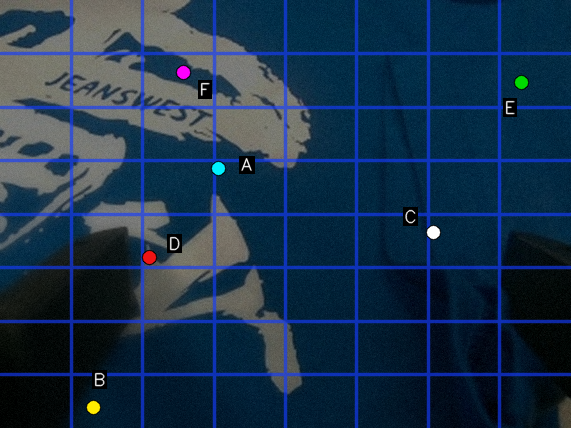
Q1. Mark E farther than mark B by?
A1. approximately 42 mm

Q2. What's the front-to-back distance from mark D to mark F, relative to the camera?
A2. approximately 30 mm

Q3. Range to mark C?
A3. approximately 100 mm

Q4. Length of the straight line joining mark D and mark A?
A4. approximately 32 mm

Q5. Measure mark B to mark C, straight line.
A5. approximately 86 mm

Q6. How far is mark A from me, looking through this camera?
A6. approximately 112 mm

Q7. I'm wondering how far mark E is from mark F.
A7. approximately 105 mm

